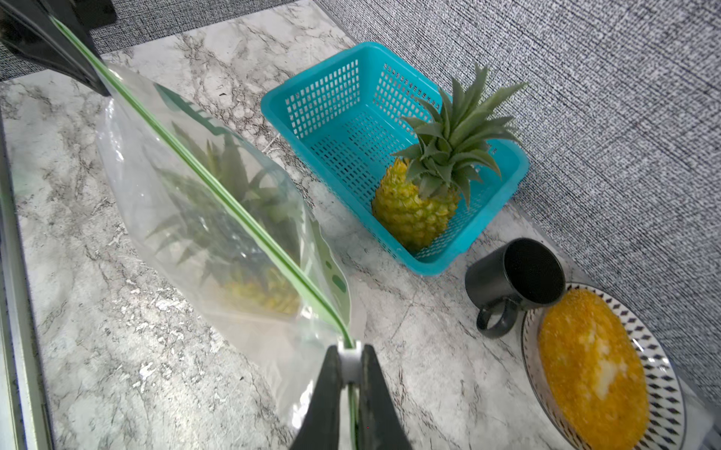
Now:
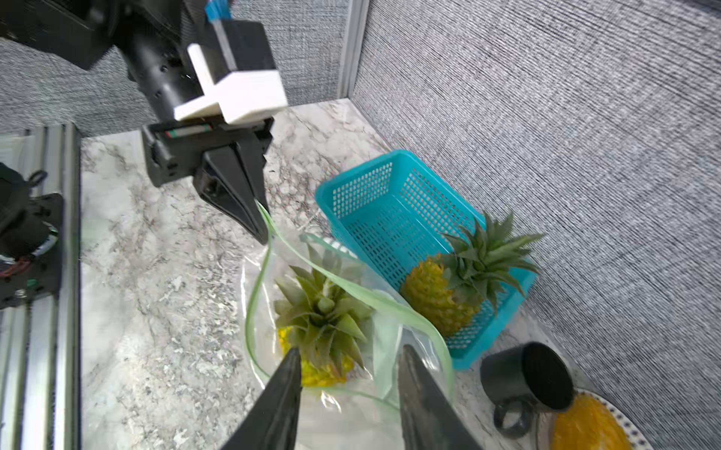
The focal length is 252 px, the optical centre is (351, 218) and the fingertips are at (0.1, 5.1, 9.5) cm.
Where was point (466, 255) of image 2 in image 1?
[424, 130]
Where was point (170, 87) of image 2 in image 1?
out of view
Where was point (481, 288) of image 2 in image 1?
[446, 173]
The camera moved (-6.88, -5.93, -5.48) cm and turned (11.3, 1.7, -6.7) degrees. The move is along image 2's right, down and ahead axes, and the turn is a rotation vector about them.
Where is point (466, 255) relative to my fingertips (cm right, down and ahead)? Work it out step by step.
Same point in image 1: (424, 130)
Lens distortion: small, but non-square pixels can throw off triangulation
Estimated depth ≈ 29.0 cm
Right of the camera ≈ 13.3 cm
Down from the camera ≈ 3.9 cm
Offset = (right, down, depth) − fingertips = (13.3, 3.9, 29.0) − (0.1, 5.1, 9.5) = (13.2, -1.2, 19.5) cm
Between the fingers? no
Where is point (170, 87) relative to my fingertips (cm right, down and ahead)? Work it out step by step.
Same point in image 1: out of view, so can't triangulate
Estimated depth ≈ 20.5 cm
Right of the camera ≈ -14.7 cm
Down from the camera ≈ -9.9 cm
Offset = (right, down, depth) − fingertips = (-14.7, -9.9, 20.5) − (0.1, 5.1, 9.5) = (-14.8, -15.0, 11.0) cm
Between the fingers? no
